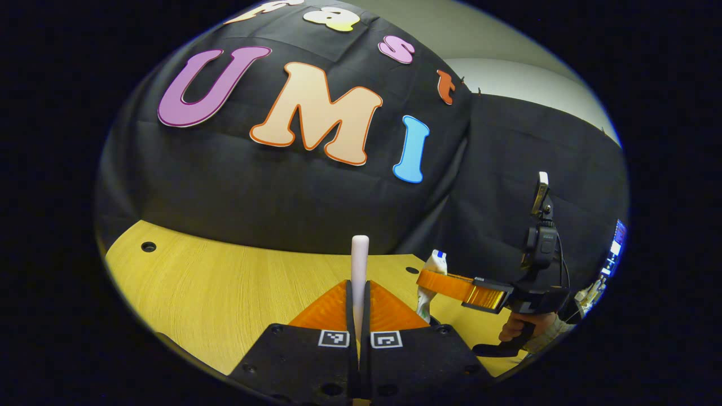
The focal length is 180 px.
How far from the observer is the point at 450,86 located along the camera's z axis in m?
0.666

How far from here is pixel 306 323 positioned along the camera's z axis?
7.3 centimetres

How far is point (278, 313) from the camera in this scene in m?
0.252

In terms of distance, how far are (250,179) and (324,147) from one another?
8.90 inches

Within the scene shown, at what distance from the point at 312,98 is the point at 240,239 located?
495 millimetres

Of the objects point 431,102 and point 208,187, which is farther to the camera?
point 431,102

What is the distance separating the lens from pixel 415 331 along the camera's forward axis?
0.202 feet

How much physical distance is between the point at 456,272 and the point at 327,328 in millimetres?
962

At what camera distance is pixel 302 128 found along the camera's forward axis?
41.7cm

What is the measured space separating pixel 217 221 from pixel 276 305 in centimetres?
30.6

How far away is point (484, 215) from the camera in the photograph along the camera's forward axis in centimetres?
75.6

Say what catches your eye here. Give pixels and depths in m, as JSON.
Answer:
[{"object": "desktop", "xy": [237, 293], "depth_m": 0.253}, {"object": "toothbrush", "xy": [359, 265], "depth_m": 0.125}]

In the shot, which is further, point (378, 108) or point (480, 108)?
point (480, 108)

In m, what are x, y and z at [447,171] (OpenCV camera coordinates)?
(0.439, -0.222, 0.835)

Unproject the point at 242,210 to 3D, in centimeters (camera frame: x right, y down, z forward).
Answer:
(-32.2, 0.2, 41.0)

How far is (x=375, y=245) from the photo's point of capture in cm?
71.2

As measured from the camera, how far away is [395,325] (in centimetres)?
7.4

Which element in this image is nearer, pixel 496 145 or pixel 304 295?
pixel 304 295
